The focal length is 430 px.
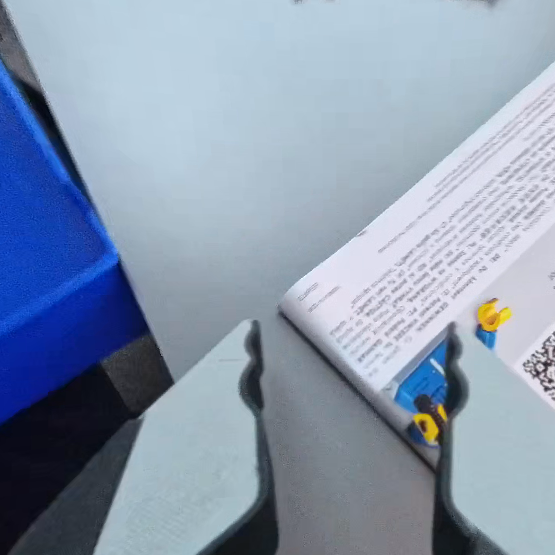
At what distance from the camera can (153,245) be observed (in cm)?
18.9

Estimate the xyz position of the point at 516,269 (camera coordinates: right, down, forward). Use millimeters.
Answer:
(105, -3, 177)

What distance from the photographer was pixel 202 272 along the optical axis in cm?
18.4

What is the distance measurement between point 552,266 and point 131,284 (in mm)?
178

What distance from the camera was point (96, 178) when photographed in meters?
0.201

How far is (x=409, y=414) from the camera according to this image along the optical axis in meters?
0.153

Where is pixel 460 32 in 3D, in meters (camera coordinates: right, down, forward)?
(0.090, -0.113, 0.220)

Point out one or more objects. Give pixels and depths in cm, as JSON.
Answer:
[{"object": "grey table", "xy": [187, 105], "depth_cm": 21.1}, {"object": "white instruction booklet", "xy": [535, 242], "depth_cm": 18.1}]

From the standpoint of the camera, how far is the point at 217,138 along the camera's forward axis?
8.07 inches

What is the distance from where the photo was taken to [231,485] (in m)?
0.073

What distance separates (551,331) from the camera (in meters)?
0.166

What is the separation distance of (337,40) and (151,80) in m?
0.084

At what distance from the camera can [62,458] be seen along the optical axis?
0.882ft
